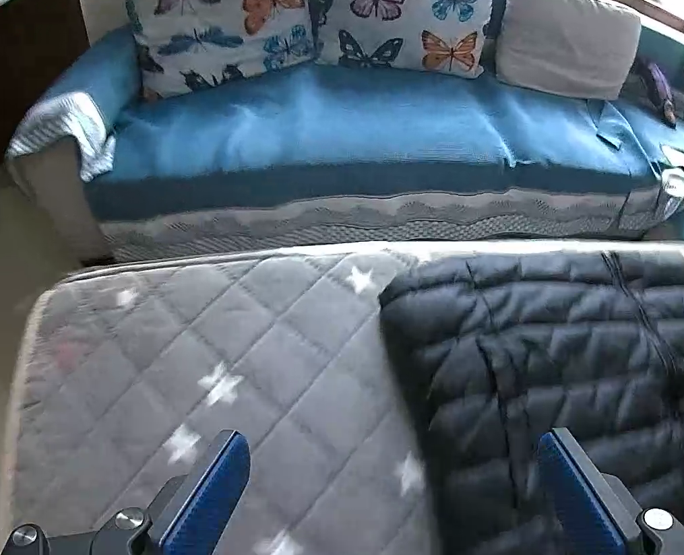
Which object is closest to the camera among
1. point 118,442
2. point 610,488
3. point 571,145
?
point 610,488

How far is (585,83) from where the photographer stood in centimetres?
139.4

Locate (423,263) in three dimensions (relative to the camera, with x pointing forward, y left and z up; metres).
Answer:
(0.377, -0.074, 0.014)

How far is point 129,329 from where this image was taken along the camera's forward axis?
33.5 cm

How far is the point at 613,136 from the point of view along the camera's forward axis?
114.5cm

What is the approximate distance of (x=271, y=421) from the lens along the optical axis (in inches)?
12.23

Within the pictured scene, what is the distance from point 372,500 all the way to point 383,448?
0.140 ft

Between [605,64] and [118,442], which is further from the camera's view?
[605,64]

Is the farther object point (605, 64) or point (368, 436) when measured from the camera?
point (605, 64)

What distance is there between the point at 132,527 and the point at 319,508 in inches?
9.30

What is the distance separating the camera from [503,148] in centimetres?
110.6

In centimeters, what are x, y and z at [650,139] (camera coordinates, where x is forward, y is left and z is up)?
(119.3, -114.0, 55.6)

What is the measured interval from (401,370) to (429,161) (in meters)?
0.864

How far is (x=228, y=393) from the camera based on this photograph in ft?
1.051

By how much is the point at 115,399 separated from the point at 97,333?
0.072m

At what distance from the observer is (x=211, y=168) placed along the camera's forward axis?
3.660 feet

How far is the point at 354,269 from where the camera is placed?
39.5 centimetres

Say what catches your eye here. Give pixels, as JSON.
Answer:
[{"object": "black quilted puffer jacket", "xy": [593, 390]}, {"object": "blue sofa", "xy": [363, 140]}]
